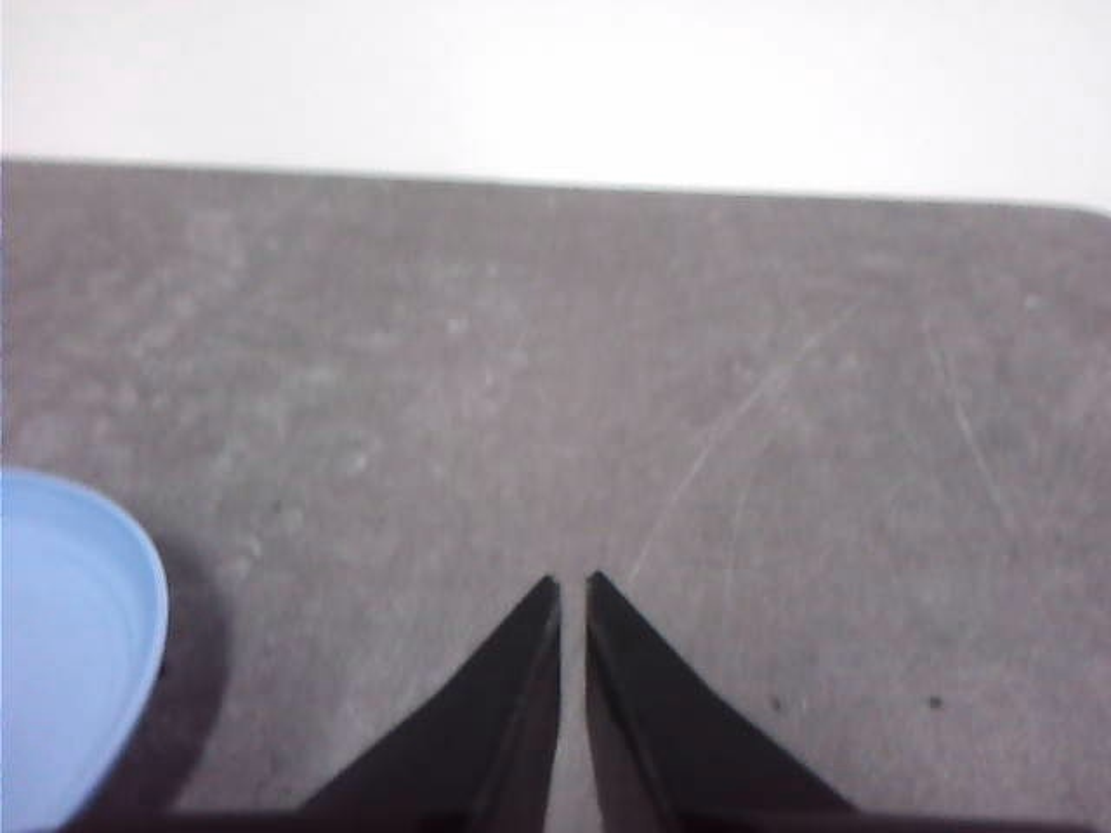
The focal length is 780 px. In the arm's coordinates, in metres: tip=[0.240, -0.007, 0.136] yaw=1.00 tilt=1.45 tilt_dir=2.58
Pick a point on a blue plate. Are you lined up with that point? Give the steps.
Blue plate: at (70, 641)
Spot straight below the gripper: below the image
Gap right in the image ~ -0.166 m
Gap up in the image ~ 0.098 m
Image right, in the arm's axes = (cos(yaw), sin(yaw)) = (cos(1.00), sin(1.00)) = (0.540, 0.841)
Image up, in the arm's axes = (-sin(yaw), cos(yaw)) = (-0.841, 0.540)
Move = gap right * image right + gap up * image up = -0.166 * (0.540, 0.841) + 0.098 * (-0.841, 0.540) = (-0.172, -0.087) m
Target = tip + move = (0.240, -0.007) + (-0.172, -0.087) = (0.068, -0.094) m
Length of the move = sqrt((-0.172)**2 + (-0.087)**2) = 0.193 m
Lined up (within 0.02 m)? 0.193 >= 0.02, so no
